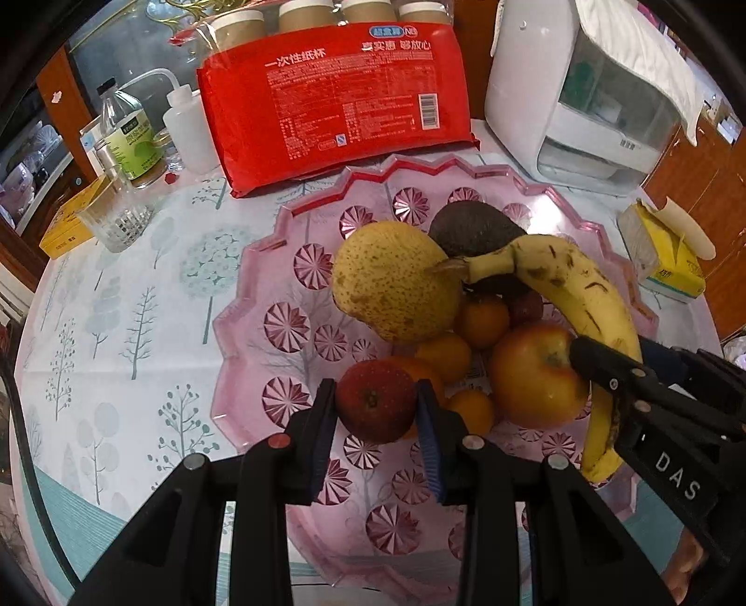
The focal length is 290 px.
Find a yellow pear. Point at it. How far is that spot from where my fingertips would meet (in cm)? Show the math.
Where the fingertips would meet: at (370, 390), depth ≈ 13.1 cm
Yellow pear: at (397, 280), depth ≈ 13.0 cm
Forward = object depth − fingertip depth = 13.0 − 13.1 = -0.1 cm
Right of the fingertips ≈ 1.2 cm
Down from the fingertips ≈ -5.1 cm
Total distance = √(forward² + right² + down²) = √((-0.1)² + 1.2² + (-5.1)²) = 5.2 cm
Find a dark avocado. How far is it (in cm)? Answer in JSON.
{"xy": [476, 229], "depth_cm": 15.3}
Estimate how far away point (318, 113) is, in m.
0.212
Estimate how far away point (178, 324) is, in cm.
20.6
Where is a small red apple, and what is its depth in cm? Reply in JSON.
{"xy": [376, 401], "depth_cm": 10.0}
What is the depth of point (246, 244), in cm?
24.1
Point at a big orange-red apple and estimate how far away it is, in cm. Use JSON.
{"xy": [532, 378], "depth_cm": 12.7}
